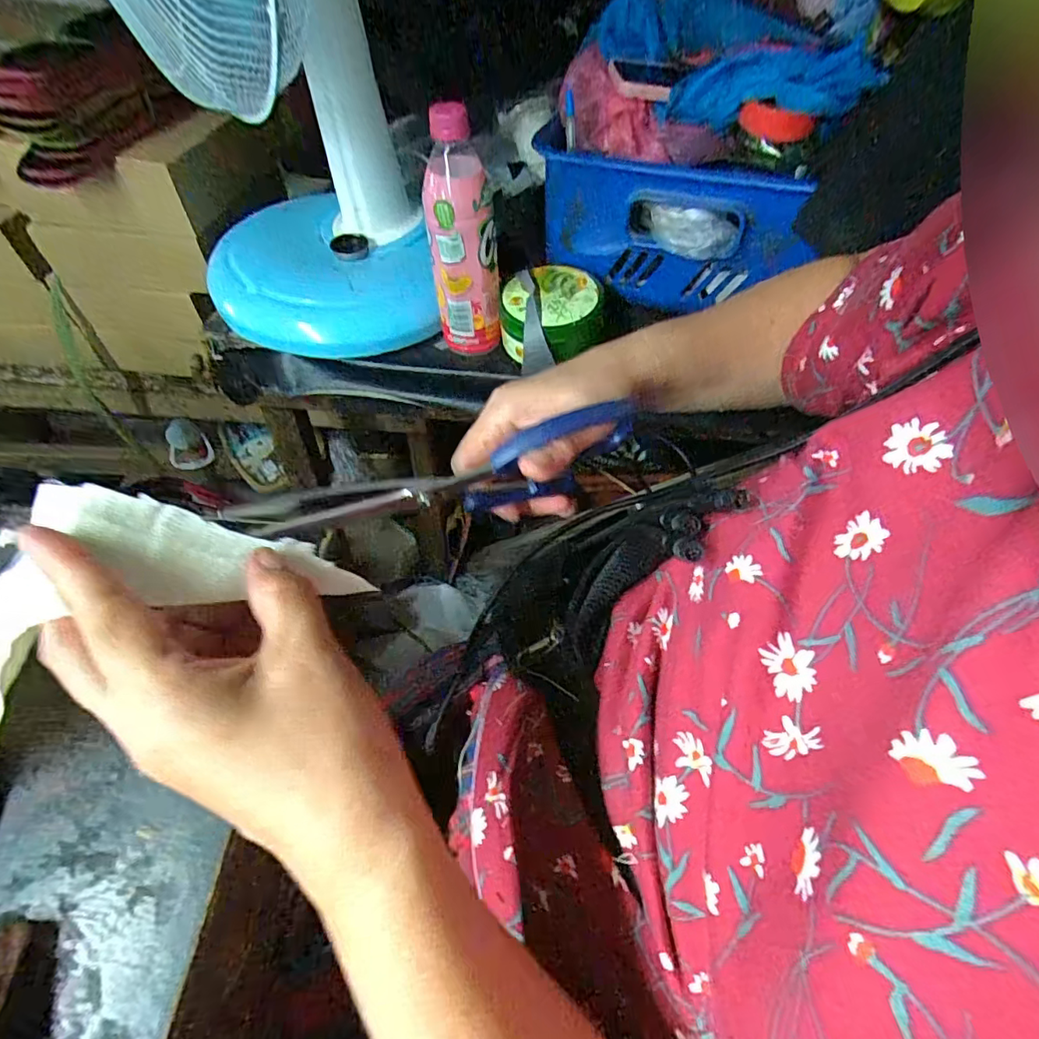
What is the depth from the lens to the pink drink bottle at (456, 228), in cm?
50.2
